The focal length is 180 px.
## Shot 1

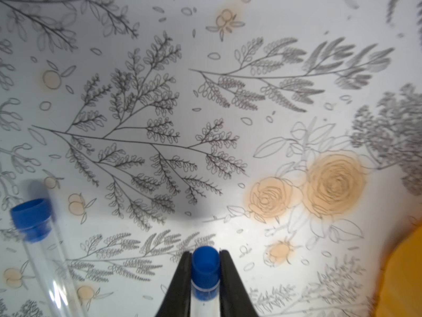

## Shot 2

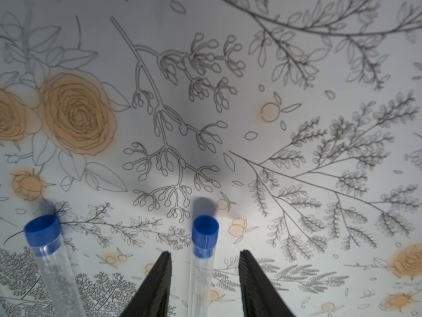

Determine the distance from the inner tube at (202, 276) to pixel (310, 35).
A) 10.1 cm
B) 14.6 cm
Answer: B
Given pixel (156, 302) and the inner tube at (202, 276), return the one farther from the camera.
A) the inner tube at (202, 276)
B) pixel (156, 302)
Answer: A
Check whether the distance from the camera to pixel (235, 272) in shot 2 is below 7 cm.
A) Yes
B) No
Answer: B
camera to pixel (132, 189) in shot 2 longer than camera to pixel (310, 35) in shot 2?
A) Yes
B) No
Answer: A
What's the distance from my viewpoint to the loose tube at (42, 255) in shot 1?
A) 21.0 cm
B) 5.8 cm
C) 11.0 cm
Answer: C
